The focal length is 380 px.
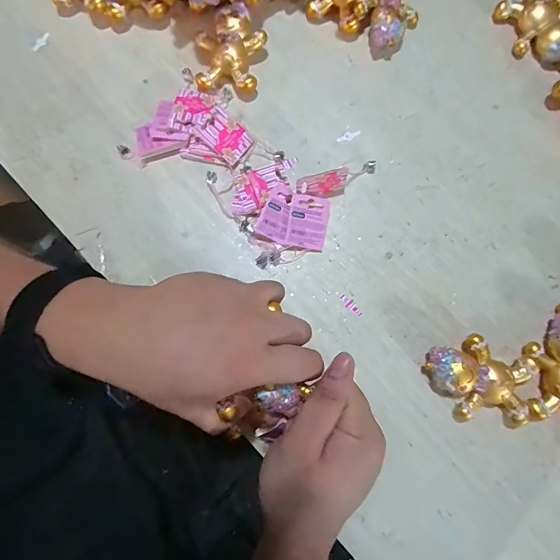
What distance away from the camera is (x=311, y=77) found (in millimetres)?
478

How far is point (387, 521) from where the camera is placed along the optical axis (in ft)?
1.301

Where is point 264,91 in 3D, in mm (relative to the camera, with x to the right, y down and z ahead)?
(-19, -239, 478)

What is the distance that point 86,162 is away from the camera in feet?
1.542

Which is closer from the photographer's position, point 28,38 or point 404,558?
point 404,558

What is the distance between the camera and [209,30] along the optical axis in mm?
459

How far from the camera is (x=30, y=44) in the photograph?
0.500 meters

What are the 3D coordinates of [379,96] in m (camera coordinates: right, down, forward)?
(0.125, -0.228, 0.464)

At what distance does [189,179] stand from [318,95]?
0.193 m

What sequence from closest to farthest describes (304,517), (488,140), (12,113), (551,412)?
(304,517)
(551,412)
(488,140)
(12,113)

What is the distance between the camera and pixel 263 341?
9.70 inches

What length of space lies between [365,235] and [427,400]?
19.6 centimetres

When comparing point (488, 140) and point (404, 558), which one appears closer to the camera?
point (404, 558)

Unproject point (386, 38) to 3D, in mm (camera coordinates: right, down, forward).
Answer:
(129, -291, 446)

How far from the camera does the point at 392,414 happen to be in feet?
1.360

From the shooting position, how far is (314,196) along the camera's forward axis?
0.442 meters

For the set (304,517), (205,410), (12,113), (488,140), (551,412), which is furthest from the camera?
(12,113)

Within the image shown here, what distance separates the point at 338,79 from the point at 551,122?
0.879 feet

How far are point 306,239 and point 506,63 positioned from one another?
34.7 centimetres

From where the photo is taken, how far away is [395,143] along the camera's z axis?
0.452 m

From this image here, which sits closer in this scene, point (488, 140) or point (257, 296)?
point (257, 296)

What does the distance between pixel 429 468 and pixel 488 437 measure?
7.3cm

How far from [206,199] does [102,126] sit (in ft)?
0.545
